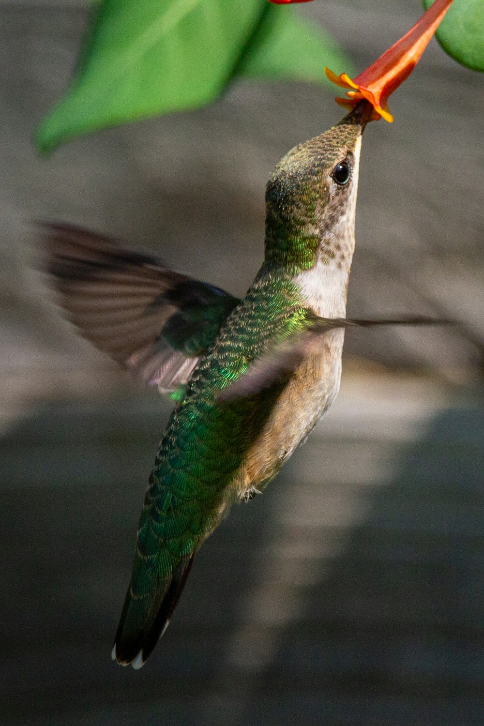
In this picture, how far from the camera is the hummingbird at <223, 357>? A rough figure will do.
The hummingbird at <223, 357> sits about 0.16 meters away.
